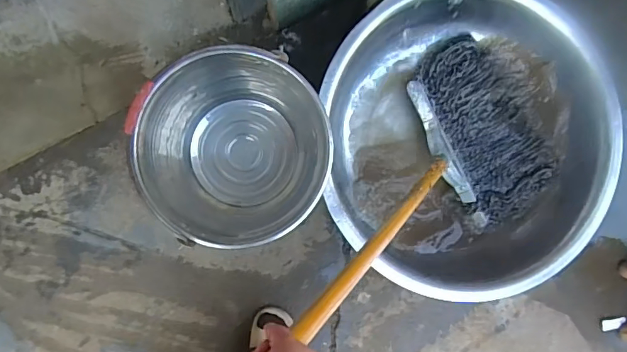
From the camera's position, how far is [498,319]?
3.773 ft

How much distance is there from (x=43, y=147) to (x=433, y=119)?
84.2 centimetres

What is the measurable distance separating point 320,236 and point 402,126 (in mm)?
316

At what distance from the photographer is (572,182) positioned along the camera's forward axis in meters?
1.080

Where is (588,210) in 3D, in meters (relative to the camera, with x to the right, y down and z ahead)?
(0.586, 0.073, 1.019)

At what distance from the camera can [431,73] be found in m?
1.086

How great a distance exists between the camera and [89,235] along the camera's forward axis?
3.415 feet

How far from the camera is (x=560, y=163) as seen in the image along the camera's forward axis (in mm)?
1115

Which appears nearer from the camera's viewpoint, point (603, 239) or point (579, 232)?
point (579, 232)

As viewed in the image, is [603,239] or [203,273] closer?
[203,273]

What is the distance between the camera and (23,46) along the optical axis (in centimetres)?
102.5

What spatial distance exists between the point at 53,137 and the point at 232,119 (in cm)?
39.5

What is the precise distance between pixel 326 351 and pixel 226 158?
0.489 meters

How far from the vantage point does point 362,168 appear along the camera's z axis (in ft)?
3.592

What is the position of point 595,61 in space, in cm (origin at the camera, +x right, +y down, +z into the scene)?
(60.1, -24.3, 101.0)

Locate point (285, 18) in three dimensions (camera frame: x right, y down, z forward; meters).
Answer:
(-0.057, -0.323, 0.976)

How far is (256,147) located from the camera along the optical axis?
3.403 ft

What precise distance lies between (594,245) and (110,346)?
1178 mm

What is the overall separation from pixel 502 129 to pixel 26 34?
1.074 meters

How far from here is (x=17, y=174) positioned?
1009 millimetres
